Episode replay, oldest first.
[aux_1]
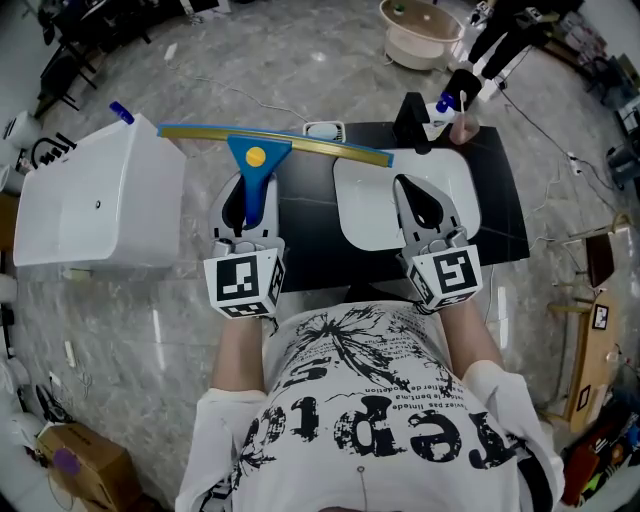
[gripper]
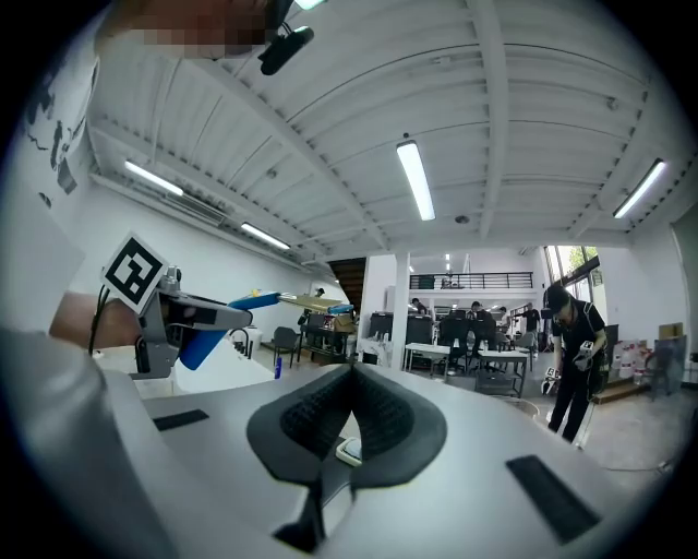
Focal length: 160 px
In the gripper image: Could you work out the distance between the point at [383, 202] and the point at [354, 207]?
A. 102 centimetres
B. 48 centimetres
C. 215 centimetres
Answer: B. 48 centimetres
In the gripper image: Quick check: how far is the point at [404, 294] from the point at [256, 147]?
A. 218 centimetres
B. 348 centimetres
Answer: B. 348 centimetres
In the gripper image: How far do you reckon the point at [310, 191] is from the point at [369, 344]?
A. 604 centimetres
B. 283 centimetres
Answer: B. 283 centimetres
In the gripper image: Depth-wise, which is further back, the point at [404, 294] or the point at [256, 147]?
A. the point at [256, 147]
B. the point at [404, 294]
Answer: B. the point at [404, 294]
